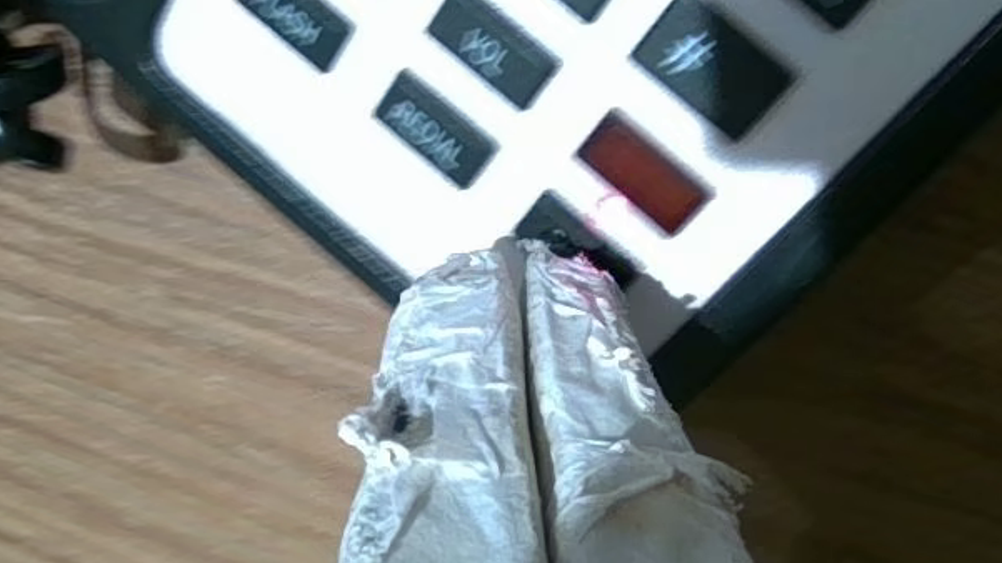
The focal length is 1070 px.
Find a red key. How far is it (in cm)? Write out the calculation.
Pixel: (644, 170)
Endpoints: (594, 132), (692, 217)
Size in pixels = √((692 − 594)² + (217 − 132)²) = 130 px
Actual size ≈ 1.4 cm
Depth = focal length × actual size / size in pixels = 1070 × 1.4 / 130 = 11.5 cm
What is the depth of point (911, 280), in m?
0.139
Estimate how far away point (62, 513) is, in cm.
20.5
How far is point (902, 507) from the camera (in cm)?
14.7
